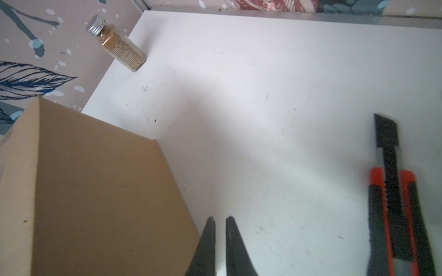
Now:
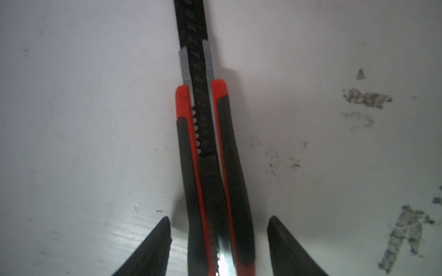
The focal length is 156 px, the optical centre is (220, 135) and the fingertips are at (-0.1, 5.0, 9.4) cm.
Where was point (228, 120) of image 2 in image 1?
[415, 197]
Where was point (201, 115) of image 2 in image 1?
[390, 188]
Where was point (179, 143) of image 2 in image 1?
[369, 199]
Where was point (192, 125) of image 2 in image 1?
[384, 191]
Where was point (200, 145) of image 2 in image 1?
[388, 205]
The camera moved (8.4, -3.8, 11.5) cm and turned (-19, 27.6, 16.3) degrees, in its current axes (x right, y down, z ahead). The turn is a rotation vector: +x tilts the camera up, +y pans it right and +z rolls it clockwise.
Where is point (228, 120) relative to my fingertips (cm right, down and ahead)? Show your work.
In image 1: (415, 197)
Lens distortion: small
With the camera's turn undone = (415, 197) rotated by (19, -27.6, -16.3) degrees = (287, 103)
Disparity in x = 287 - 228 = 59 px
Pixels from centre = 287 - 220 = 67 px
Depth = (focal length * move right - pixels from centre * move ahead) / disparity = (156 * 8.4 - 67 * 11.5) / 59 = (1310.4 - 770.5) / 59 = 539.9 / 59 = 9.2 cm
Right of the camera = (x - centre x) * depth / focal length = (228 - 220) * 9.2 / 156 = 0.5 cm
Down from the camera = (y - centre y) * depth / focal length = (120 - 135) * 9.2 / 156 = -0.9 cm
Offset = (right, down, depth) - fingertips = (0.5, -0.9, 9.2) - (-0.1, 5.0, 9.4) = (0.6, -5.9, -0.2) cm
Between the fingers? no
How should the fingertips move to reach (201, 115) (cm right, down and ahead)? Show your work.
In image 1: (390, 188)
Lens distortion: small
With the camera's turn undone = (390, 188) rotated by (19, -27.6, -16.3) degrees = (275, 101)
Disparity in x = 275 - 201 = 74 px
Pixels from centre = 275 - 220 = 55 px
Depth = (focal length * move right - pixels from centre * move ahead) / disparity = (156 * 8.4 - 55 * 11.5) / 74 = (1310.4 - 632.5) / 74 = 677.9 / 74 = 9.2 cm
Right of the camera = (x - centre x) * depth / focal length = (201 - 220) * 9.2 / 156 = -1.1 cm
Down from the camera = (y - centre y) * depth / focal length = (115 - 135) * 9.2 / 156 = -1.2 cm
Offset = (right, down, depth) - fingertips = (-1.1, -1.2, 9.2) - (-0.1, 5.0, 9.4) = (-1.0, -6.2, -0.2) cm
Between the fingers? no
